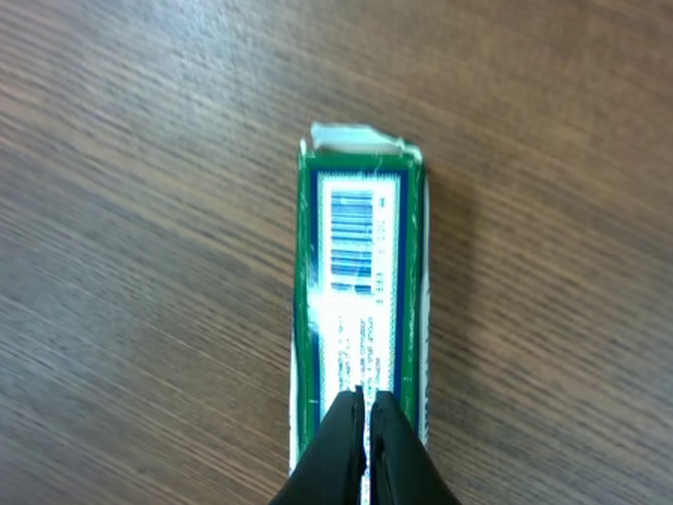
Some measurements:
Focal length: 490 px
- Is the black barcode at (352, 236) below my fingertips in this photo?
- No.
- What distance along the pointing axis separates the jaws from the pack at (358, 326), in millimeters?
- Around 19mm forward.
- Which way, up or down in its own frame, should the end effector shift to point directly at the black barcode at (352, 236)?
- Move up.
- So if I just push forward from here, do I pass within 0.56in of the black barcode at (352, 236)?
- No.
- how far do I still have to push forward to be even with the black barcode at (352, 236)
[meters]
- Roughly 0.024m ahead of the tips.
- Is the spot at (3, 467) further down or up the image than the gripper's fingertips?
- In the image, the spot at (3, 467) appears further down.
